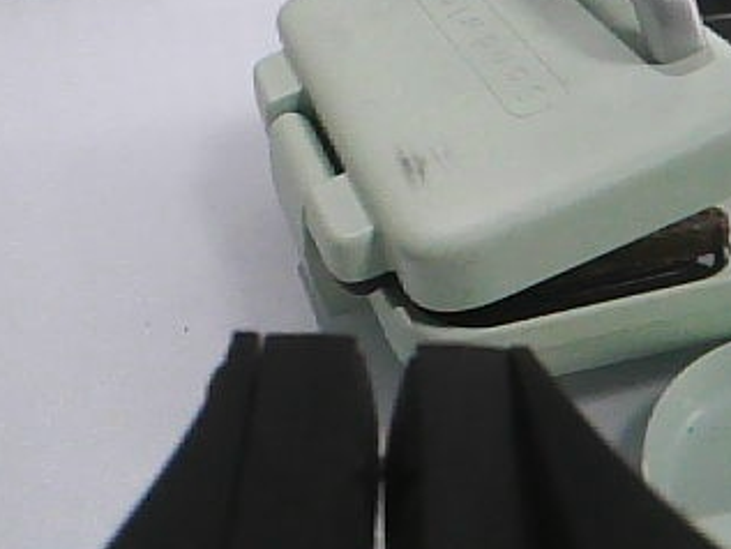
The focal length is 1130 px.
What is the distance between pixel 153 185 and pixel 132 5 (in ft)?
0.88

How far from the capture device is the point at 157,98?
734 millimetres

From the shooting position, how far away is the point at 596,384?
1.612 feet

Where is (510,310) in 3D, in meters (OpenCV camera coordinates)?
(0.057, 0.014, 0.442)

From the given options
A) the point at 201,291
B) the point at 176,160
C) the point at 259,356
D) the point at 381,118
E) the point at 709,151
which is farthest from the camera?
the point at 176,160

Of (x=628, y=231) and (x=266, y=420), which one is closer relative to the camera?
(x=266, y=420)

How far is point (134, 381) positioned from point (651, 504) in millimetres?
448

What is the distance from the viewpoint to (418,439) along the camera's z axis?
0.10m

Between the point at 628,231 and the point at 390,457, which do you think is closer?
the point at 390,457

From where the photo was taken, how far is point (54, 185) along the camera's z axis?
0.65 meters

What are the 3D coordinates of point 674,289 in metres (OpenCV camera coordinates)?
(0.123, 0.006, 0.450)

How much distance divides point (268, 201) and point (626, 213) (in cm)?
25.4

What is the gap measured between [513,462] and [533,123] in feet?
1.19

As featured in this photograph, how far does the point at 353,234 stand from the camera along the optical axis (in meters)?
0.45

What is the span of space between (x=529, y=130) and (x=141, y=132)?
0.33m

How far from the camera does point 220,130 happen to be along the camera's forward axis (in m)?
0.70

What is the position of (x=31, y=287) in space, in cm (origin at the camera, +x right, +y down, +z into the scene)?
(-16.7, 0.6, 57.5)

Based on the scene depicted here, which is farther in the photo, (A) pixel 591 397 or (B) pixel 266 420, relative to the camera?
(A) pixel 591 397

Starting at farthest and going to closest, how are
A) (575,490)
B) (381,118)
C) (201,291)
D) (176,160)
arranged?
(176,160), (201,291), (381,118), (575,490)

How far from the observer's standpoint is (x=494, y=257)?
0.42 metres

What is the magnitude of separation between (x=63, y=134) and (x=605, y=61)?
0.37 meters

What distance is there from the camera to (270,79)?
22.08 inches

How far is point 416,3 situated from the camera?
0.55m
